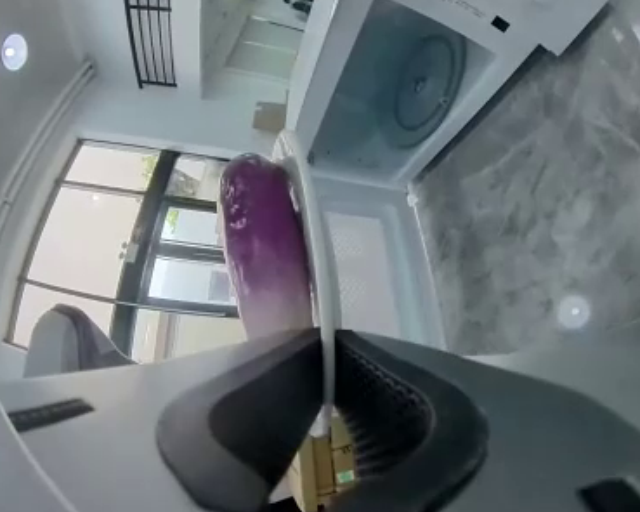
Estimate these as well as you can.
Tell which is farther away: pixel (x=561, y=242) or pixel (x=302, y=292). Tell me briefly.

Pixel (x=561, y=242) is deeper.

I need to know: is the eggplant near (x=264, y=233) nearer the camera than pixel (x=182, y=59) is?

Yes

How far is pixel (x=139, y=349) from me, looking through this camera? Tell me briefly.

315.3 centimetres from the camera.

